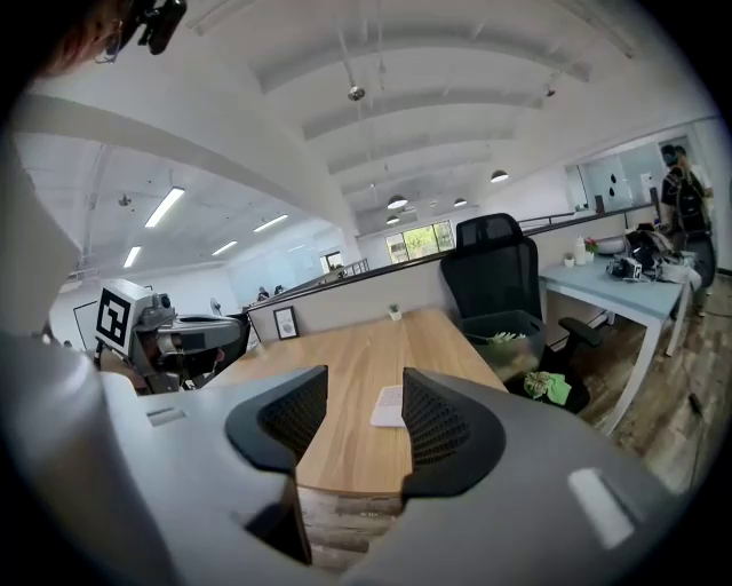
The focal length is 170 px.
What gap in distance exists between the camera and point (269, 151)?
4.999 feet

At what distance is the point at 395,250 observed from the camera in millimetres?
6175

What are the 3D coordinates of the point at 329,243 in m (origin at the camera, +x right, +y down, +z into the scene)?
(-1.139, -1.404, 5.281)

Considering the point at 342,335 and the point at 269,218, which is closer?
the point at 342,335

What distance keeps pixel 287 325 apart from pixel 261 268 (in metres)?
5.414

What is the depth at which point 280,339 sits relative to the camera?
103.9 centimetres

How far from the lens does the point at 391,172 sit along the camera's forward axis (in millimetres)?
4623

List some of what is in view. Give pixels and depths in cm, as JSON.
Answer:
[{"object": "calculator", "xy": [389, 406], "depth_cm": 36.1}]

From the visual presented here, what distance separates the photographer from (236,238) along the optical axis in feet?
15.720

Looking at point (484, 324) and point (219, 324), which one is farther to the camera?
point (484, 324)

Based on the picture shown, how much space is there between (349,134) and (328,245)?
10.366 feet

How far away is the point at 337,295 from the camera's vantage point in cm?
98.4

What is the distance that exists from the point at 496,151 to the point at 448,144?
187.2cm

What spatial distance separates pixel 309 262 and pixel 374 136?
392.7 centimetres

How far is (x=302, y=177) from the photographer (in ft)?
7.872

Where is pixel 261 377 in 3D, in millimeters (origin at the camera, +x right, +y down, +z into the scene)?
(-461, 394, 644)

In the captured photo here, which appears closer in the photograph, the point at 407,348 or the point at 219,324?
the point at 219,324

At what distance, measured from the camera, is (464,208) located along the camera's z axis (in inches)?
228.51
